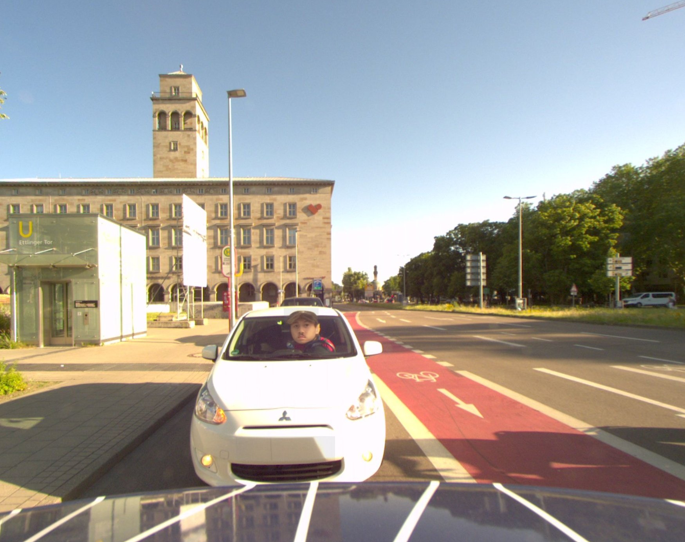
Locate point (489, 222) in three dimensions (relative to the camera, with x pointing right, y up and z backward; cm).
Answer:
(2995, 967, -7818)

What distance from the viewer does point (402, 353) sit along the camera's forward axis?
10.4m

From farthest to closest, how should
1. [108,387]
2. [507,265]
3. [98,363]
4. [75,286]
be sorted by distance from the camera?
[507,265] → [75,286] → [98,363] → [108,387]

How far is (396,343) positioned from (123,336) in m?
9.83

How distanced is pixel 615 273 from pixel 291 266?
43.7 meters

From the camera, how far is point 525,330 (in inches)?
640

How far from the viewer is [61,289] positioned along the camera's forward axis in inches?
429

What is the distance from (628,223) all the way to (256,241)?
62048 mm

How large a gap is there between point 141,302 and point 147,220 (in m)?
47.1

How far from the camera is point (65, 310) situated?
10977mm

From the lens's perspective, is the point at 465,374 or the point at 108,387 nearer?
the point at 108,387

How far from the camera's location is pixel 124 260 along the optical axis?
40.7 ft

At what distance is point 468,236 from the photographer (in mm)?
79529

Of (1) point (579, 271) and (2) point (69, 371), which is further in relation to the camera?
(1) point (579, 271)

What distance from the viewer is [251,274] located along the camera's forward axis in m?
55.1

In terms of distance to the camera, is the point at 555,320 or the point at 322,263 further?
the point at 322,263

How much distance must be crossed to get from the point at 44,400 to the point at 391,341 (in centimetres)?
1034

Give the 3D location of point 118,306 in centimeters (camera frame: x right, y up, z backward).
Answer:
(-790, -123, -1180)

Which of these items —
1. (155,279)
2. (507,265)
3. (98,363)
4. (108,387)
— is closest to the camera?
(108,387)

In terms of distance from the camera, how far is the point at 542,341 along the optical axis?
12.6m

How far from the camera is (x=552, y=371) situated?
781cm

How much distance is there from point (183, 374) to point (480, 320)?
1910cm

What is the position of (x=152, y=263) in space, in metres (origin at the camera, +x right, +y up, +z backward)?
(-29.87, 1.09, -53.72)
